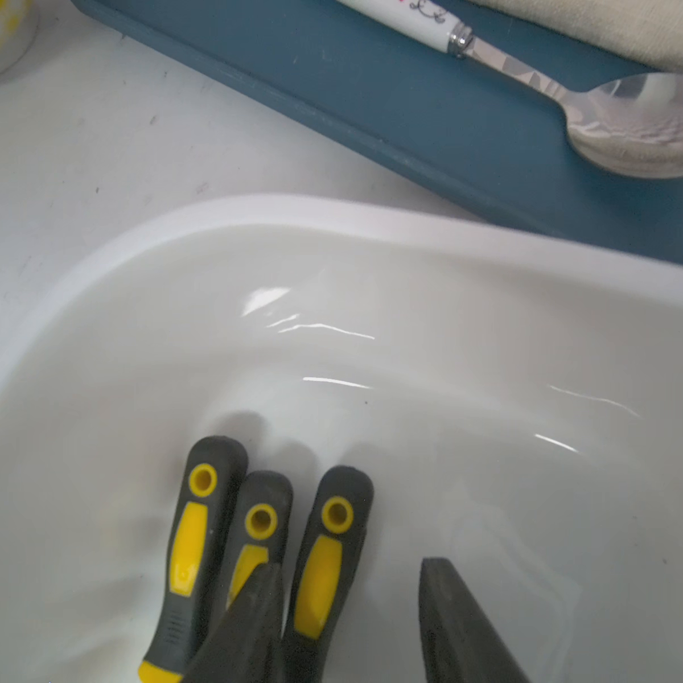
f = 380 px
**Question:** You're trying to reach the spoon @ x=650, y=124. Move left or right?
**Answer:** right

**Question:** What's the approach-axis offset to the spoon @ x=650, y=124 from the fingertips?
**Answer:** approximately 2.9 in

**Question:** How far in front of the tool tip does the dark blue tray @ x=427, y=112 sit along the gripper's pointing direction, ignoring sideways offset?
**Answer:** approximately 4.0 in

